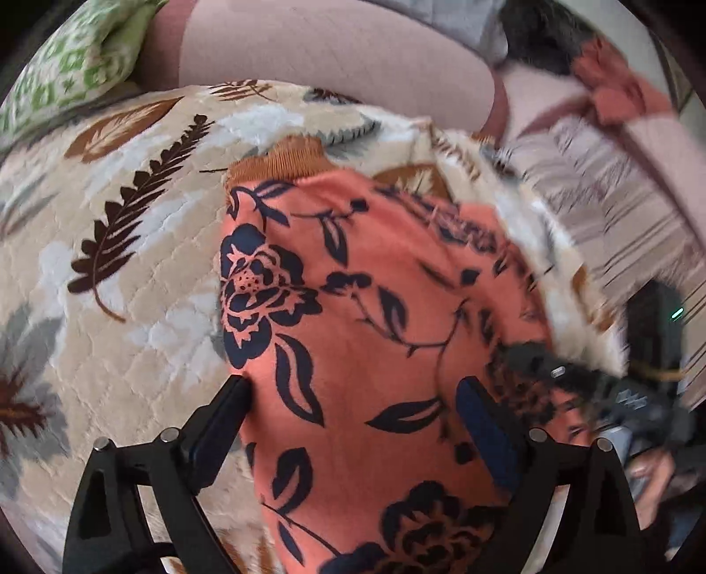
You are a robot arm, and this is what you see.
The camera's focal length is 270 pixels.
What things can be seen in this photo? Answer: An orange floral fabric item, a leaf-patterned cover, a pink sofa, a green and white patterned cloth or cushion, a striped fabric, black gripper jaws, another black device and part of a hand.
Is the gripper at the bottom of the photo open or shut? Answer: Open
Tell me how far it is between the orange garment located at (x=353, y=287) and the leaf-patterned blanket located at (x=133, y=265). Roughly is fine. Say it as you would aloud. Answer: six inches
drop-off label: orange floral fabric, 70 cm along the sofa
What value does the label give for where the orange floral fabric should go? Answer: The label gives 70 cm along the sofa.
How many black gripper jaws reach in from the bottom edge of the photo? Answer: Two
